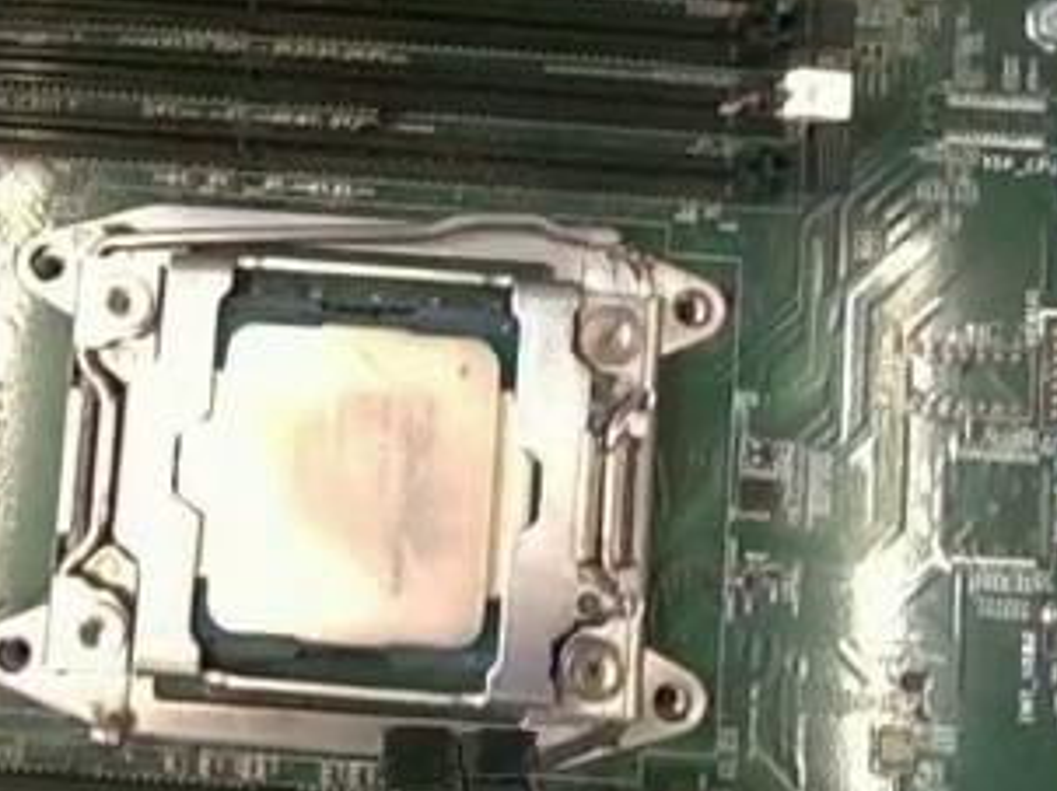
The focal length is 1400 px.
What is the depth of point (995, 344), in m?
0.202
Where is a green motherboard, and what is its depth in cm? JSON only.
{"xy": [1002, 565], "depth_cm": 19.9}
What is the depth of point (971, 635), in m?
0.198
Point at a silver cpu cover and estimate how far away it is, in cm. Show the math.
Pixel: (358, 467)
Edges: (65, 468), (649, 495)
Size in the image = sqrt((649 - 65)**2 + (495 - 468)**2) = 585 px
Real size ~ 8.2 cm
Distance from the camera = focal length * real size / size in the image = 1400 * 8.2 / 585 = 19.6 cm
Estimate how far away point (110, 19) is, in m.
0.204
